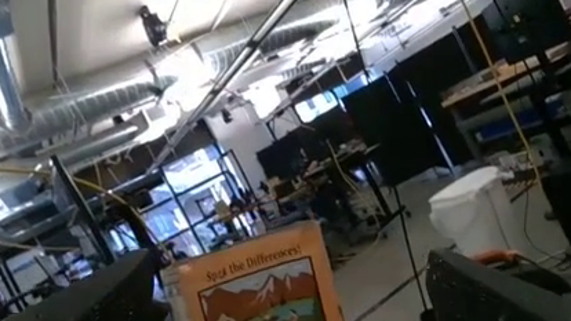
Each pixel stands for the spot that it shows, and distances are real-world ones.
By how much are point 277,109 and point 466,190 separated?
8.755 ft

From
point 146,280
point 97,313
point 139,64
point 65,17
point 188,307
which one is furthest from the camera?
point 139,64

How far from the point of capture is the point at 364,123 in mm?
4887

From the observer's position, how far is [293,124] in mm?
4948

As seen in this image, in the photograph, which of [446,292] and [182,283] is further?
[182,283]

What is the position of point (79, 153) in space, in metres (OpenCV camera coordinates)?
(-2.205, -0.074, 4.650)

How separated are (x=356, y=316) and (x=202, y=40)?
3.070 meters

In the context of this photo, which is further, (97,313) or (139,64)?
(139,64)

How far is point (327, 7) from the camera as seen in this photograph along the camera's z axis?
488.0 centimetres

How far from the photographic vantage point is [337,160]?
4.856 metres

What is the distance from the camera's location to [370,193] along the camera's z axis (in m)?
4.794

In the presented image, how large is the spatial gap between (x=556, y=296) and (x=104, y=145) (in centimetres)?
504.7

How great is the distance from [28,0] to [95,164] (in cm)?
206.7

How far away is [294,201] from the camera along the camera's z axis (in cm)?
481.2

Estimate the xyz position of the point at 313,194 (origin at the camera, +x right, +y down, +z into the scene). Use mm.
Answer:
(291, 374, 4820)

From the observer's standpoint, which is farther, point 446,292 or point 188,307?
point 188,307

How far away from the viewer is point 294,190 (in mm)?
4829

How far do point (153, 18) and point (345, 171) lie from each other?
242.1 cm

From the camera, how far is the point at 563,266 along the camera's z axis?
2381 millimetres

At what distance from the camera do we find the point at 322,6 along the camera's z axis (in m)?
4.875

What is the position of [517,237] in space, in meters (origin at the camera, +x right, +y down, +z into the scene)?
(1.352, 0.455, 2.689)

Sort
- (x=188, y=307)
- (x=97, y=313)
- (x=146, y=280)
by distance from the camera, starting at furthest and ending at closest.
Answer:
(x=188, y=307), (x=146, y=280), (x=97, y=313)

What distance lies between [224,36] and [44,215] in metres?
2.632
